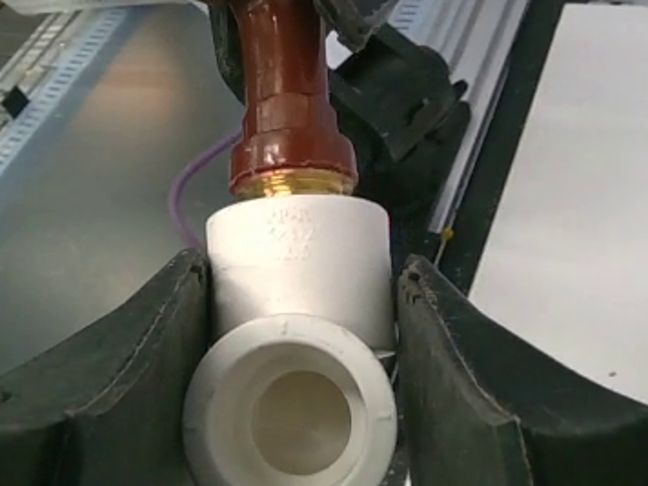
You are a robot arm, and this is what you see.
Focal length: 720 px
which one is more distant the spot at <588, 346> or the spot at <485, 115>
the spot at <485, 115>
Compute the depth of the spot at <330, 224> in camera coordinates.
around 0.133 m
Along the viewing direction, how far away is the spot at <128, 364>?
around 0.087 m
